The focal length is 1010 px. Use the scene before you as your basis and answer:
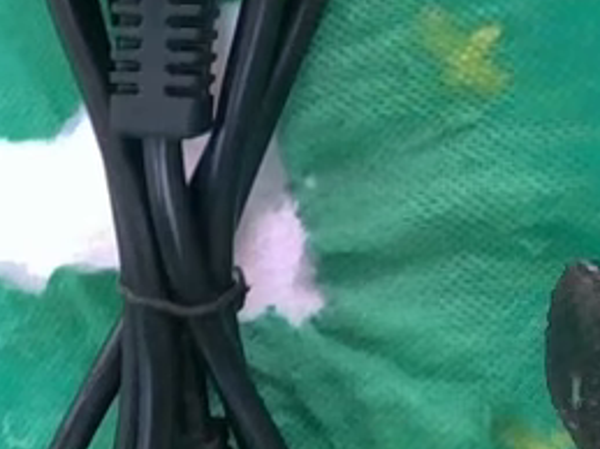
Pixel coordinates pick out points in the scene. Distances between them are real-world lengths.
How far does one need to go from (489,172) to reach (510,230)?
1.0cm

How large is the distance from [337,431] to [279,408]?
0.038 ft

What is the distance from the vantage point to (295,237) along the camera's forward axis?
182 mm

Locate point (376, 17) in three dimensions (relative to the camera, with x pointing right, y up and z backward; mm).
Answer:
(12, 35, -172)

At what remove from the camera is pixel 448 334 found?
7.16 inches

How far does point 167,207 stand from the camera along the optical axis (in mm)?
157

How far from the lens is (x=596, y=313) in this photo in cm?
14.7

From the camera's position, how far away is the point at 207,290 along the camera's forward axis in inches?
6.41

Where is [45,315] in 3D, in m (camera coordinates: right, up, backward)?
(-0.051, -0.018, -0.196)

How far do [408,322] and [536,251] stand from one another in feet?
0.08

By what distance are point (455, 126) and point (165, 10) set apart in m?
0.06

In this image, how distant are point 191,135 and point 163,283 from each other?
1.03 inches

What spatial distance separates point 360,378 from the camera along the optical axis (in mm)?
186

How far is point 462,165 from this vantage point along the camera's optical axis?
17.5cm

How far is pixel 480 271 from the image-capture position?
0.18m

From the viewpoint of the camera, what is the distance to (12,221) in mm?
193

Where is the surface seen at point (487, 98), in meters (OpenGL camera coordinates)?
(0.030, 0.021, -0.172)

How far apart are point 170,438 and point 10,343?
0.159 ft
